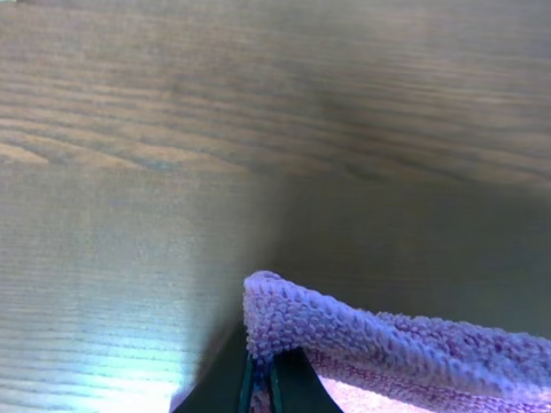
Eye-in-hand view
The distance between the camera and the spot at column 206, row 148 comes out to 305 millimetres.
The spot at column 418, row 290 appears at a camera distance of 301 millimetres.
Measured in 3D, the distance from the spot at column 134, row 195 to the spot at column 456, row 244 is 264 millimetres.
Ranking the spot at column 320, row 47 and the spot at column 134, row 195 by depth, the farther comes out as the spot at column 320, row 47.
The spot at column 528, row 56 lies at roughly 358 millimetres from the camera.
Seen from the camera, the spot at column 456, row 244 lies at a depth of 312 millimetres.
